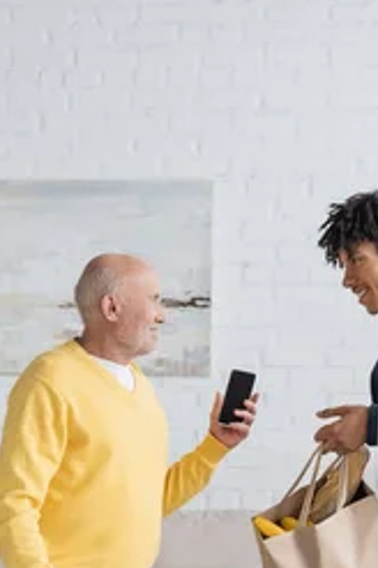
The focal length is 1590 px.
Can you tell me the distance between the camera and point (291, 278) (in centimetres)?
566

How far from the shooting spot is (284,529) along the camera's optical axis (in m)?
2.98

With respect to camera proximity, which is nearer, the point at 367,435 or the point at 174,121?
the point at 367,435

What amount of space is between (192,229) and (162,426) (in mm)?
2651

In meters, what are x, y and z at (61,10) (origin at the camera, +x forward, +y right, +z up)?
(5.63, -0.45, 0.95)

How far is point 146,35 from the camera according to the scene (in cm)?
564

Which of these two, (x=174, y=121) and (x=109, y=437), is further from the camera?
(x=174, y=121)

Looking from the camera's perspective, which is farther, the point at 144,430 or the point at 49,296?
the point at 49,296

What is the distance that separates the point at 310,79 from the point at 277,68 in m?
0.12

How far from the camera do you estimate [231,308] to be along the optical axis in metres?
5.64

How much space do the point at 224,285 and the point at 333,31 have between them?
968 millimetres

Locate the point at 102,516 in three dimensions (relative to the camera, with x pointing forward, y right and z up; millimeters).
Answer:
(2842, -155, -416)

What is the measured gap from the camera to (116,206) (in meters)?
5.60

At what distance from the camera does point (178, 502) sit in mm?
3141

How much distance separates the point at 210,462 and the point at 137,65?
2782 mm

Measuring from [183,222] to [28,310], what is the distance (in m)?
0.62

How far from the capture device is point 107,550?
9.38 feet

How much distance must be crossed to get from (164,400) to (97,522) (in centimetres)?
279

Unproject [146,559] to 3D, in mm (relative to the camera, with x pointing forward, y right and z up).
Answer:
(2949, -79, -514)

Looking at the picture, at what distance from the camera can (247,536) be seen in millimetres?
5141

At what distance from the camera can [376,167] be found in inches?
223
